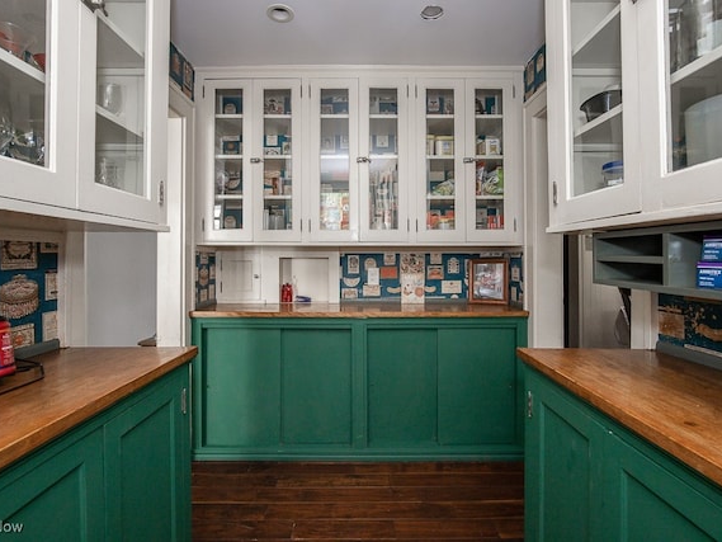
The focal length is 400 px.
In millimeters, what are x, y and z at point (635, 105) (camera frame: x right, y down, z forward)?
(764, -459, 1118)

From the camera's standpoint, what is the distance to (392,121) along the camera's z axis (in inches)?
102

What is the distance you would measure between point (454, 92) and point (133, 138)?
1.93 meters

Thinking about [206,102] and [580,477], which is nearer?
[580,477]

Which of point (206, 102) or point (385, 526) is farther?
point (206, 102)

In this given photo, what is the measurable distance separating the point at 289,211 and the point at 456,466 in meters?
1.85

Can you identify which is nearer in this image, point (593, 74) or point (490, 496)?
point (593, 74)

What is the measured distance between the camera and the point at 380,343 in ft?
7.93

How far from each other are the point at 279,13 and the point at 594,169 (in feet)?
5.34

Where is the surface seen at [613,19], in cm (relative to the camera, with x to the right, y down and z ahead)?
(78, -77, 123)

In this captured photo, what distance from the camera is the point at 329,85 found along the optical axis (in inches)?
99.5

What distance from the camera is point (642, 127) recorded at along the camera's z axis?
109 cm

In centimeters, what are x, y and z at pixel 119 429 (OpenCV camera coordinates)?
(-63, 41, 104)

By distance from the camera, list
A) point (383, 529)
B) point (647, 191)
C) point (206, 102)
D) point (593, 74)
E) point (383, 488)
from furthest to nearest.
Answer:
point (206, 102) → point (383, 488) → point (383, 529) → point (593, 74) → point (647, 191)

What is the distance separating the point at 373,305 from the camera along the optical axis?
8.90ft

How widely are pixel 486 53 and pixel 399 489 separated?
2.51 m

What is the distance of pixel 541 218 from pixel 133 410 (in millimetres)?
2286

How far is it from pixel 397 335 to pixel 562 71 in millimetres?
1561

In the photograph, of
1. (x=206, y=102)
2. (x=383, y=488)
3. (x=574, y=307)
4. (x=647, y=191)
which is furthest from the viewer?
(x=574, y=307)

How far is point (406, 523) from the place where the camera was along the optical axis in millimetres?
1846

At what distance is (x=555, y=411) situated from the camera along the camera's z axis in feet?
4.05

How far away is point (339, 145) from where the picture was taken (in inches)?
102

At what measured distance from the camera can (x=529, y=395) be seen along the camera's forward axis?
144 cm
